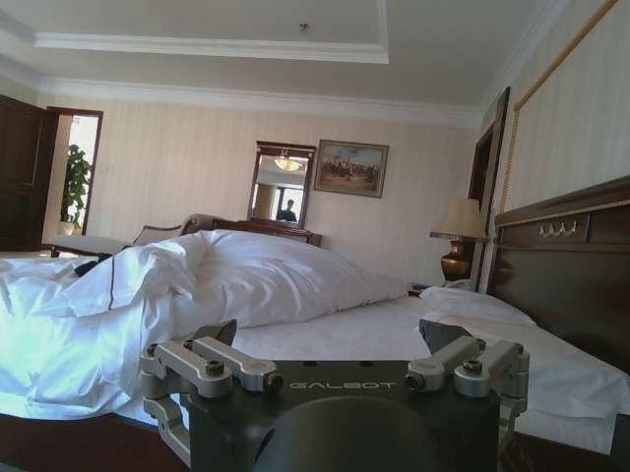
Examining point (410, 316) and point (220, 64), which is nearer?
point (410, 316)

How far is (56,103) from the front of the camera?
5.365m

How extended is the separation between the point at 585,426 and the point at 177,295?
97.1cm

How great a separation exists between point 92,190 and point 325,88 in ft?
11.306

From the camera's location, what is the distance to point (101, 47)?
4.062m

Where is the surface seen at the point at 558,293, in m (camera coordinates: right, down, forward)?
(0.969, 0.215, 1.498)

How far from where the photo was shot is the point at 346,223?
449.3 centimetres

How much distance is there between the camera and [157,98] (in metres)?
5.041

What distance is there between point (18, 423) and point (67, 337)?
0.227m

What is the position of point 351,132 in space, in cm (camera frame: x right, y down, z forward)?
(47.5, -124.2, 449.0)

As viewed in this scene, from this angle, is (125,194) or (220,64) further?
(125,194)

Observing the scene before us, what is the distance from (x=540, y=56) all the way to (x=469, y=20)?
59.0cm

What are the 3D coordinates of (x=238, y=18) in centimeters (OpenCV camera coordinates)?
(-61.8, -188.6, 326.6)

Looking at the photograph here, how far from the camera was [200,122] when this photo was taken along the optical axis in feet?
16.113

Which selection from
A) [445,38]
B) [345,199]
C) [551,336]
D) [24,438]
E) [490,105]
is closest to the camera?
[24,438]

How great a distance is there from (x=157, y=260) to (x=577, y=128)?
176.7cm

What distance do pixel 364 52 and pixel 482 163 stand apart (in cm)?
168.3

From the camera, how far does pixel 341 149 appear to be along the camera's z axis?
14.782 ft

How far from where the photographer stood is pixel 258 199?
15.383ft

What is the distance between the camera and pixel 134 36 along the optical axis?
392.2 centimetres

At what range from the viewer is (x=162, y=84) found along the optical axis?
4.903 metres

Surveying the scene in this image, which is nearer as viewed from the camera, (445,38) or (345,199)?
(445,38)

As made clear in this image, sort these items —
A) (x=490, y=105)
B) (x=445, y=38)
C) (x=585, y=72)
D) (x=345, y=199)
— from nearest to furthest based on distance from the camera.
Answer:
(x=585, y=72) → (x=445, y=38) → (x=490, y=105) → (x=345, y=199)
